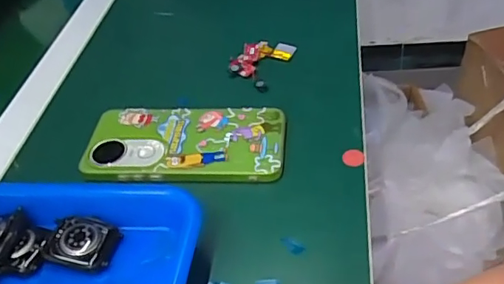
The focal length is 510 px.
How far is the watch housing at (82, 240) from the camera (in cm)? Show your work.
Edge pixels: (45, 243), (120, 242)
True span ~ 4.8 cm
Span in pixels = sqrt((120 - 45)**2 + (243 - 242)**2) = 75 px
Distance from the camera = focal length * true span / span in pixels = 510 * 4.8 / 75 = 32.6 cm
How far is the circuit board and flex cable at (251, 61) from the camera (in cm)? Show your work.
Edge pixels: (294, 45), (259, 91)
True span ~ 5.3 cm
Span in pixels = sqrt((294 - 259)**2 + (91 - 45)**2) = 58 px
Distance from the camera = focal length * true span / span in pixels = 510 * 5.3 / 58 = 46.6 cm
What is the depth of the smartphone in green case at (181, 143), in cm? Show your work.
Edge pixels: (87, 143), (285, 143)
True span ~ 15.6 cm
Span in pixels = 285 - 87 = 198 px
Distance from the camera = focal length * true span / span in pixels = 510 * 15.6 / 198 = 40.2 cm
